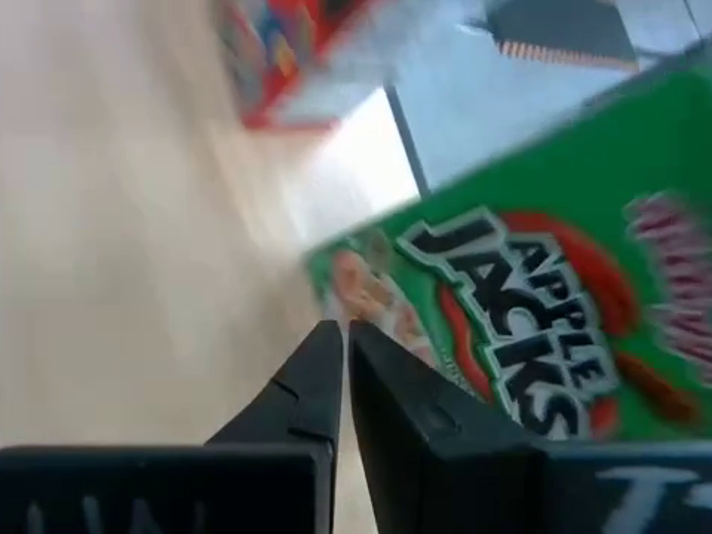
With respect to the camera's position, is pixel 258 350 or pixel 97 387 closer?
pixel 97 387

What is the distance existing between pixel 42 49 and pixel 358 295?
11.9cm

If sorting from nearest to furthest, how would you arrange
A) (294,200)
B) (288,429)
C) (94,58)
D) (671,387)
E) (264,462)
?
(264,462) < (288,429) < (671,387) < (94,58) < (294,200)

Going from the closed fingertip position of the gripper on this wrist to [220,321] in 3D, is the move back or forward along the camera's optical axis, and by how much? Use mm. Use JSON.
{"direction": "forward", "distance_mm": 36}

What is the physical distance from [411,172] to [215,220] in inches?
3.69

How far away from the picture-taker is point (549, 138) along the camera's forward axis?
0.097 meters

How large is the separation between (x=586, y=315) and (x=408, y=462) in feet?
0.179

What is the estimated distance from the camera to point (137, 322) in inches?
5.13

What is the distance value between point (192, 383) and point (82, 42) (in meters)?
0.109

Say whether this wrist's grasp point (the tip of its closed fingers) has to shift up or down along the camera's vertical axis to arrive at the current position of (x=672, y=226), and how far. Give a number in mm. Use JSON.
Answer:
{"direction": "up", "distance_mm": 24}

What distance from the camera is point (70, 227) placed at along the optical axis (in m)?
0.125

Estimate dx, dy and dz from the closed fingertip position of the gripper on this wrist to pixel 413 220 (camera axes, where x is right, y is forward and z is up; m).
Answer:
(0.015, 0.018, 0.030)

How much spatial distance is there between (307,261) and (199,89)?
0.070 metres

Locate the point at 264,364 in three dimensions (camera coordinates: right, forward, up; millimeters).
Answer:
(-29, 151, -31)

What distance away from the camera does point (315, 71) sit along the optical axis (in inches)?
5.40

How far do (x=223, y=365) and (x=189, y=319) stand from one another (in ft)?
0.057

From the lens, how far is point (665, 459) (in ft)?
0.122

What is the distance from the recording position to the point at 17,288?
11.4 centimetres

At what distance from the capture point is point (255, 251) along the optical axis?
0.158 meters

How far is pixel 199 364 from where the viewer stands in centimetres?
13.8

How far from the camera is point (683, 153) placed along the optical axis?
3.20 inches

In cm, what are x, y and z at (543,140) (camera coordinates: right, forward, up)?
(3.7, 9.8, 2.5)

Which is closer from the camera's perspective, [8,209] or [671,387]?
[671,387]

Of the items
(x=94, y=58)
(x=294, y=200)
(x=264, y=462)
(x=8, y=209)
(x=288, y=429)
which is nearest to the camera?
(x=264, y=462)

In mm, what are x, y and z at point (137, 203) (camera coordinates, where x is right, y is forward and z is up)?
(-65, 138, 19)

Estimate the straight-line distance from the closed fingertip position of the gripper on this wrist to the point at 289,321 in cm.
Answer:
5.5
